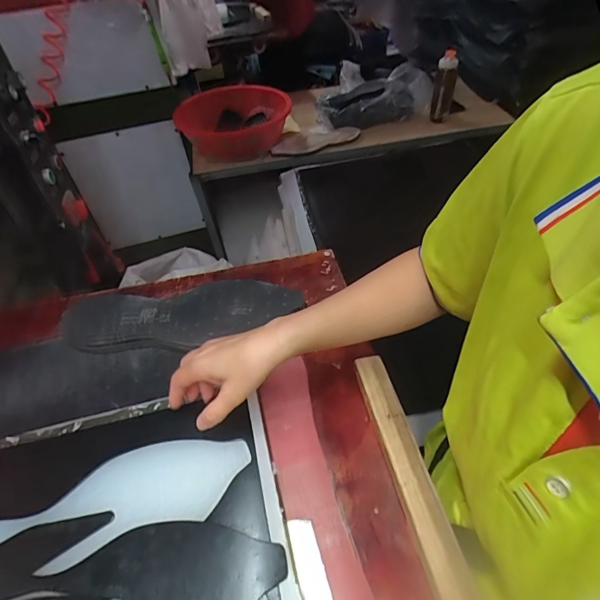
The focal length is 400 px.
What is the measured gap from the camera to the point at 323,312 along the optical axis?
15.81 inches

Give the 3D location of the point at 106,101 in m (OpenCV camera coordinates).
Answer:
(-0.750, -0.768, 1.563)

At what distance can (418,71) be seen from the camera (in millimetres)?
1483

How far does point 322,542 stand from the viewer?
381 mm

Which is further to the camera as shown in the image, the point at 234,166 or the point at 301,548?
the point at 234,166

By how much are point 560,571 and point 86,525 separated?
37.7 cm

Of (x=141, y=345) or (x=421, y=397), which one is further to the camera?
(x=421, y=397)

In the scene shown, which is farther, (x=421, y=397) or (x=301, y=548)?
(x=421, y=397)

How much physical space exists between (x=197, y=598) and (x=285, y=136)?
1.45 meters

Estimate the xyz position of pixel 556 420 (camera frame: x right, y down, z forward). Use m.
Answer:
(0.132, 0.062, 0.207)

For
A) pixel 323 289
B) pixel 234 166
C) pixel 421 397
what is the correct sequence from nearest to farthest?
pixel 323 289
pixel 421 397
pixel 234 166

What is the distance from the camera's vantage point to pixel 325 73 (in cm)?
260.5

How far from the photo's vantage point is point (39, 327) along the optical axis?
2.029 ft

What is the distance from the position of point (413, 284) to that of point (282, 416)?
213 millimetres

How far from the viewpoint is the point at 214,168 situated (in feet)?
4.94

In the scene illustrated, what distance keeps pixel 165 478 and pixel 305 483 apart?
0.461 feet

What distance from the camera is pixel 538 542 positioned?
0.704 ft

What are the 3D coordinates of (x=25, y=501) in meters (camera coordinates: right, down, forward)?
(-0.266, 0.195, 0.391)

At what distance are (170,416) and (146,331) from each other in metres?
0.15

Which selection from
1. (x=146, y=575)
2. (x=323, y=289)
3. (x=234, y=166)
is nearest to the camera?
(x=146, y=575)

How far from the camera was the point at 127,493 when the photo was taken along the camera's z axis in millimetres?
391

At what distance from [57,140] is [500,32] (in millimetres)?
1622

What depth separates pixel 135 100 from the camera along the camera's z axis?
160.3 cm
